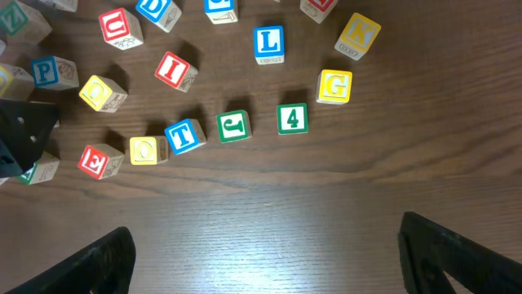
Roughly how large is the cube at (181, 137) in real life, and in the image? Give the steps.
Physical size ≈ 3.6 cm
Endpoints: (170, 143), (201, 129)
Size in the image = √((201 − 170)² + (143 − 129)²) = 34 px
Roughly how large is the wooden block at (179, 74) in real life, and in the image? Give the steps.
Physical size ≈ 3.9 cm
Endpoints: (160, 63), (193, 82)
Size in the image = √((193 − 160)² + (82 − 63)²) = 38 px
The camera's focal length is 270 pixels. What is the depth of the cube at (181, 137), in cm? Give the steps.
Depth = focal length × physical size ÷ size in the image = 270 × 3.6 ÷ 34 = 28.6 cm
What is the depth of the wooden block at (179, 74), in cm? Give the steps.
Depth = focal length × physical size ÷ size in the image = 270 × 3.9 ÷ 38 = 27.7 cm
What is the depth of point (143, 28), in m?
0.309
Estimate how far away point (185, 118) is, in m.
0.311
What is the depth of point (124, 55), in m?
0.314
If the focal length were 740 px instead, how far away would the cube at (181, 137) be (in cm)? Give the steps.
Depth = focal length × physical size ÷ size in the image = 740 × 3.6 ÷ 34 = 78.4 cm
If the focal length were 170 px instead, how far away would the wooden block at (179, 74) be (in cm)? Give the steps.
Depth = focal length × physical size ÷ size in the image = 170 × 3.9 ÷ 38 = 17.4 cm
